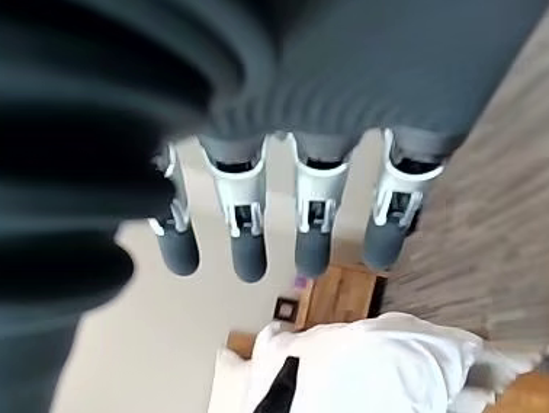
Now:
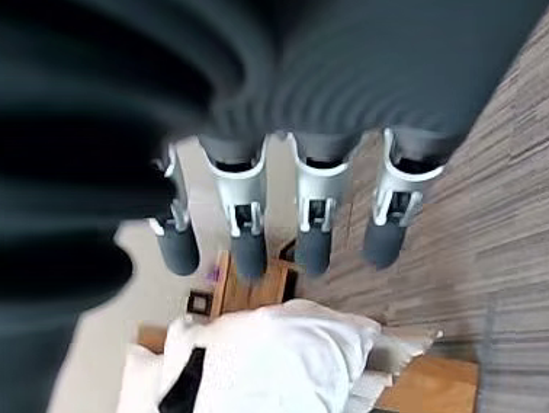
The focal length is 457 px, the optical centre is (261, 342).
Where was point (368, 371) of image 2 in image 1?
[468, 387]
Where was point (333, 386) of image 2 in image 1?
[430, 401]
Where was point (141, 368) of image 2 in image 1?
[230, 373]
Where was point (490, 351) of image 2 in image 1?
out of view
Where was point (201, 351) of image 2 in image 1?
[294, 360]
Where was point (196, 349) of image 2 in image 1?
[290, 358]
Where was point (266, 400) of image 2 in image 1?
out of view
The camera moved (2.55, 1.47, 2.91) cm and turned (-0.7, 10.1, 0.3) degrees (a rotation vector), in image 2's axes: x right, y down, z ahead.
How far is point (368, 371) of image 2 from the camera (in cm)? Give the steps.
In image 1: (468, 387)
Lens distortion: small
With the camera's turn undone = (468, 387) rotated by (0.7, -10.1, -0.3) degrees = (377, 378)
Parallax in x = 377 − 368 = 9 px, too small to triangulate
Estimated depth ≈ 83.6 cm
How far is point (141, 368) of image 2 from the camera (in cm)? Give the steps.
In image 1: (230, 373)
Lens distortion: small
With the camera's turn undone = (230, 373) rotated by (0.7, -10.1, -0.3) degrees = (147, 369)
Parallax in x = 147 − 141 = 6 px, too small to triangulate
Estimated depth ≈ 194.4 cm
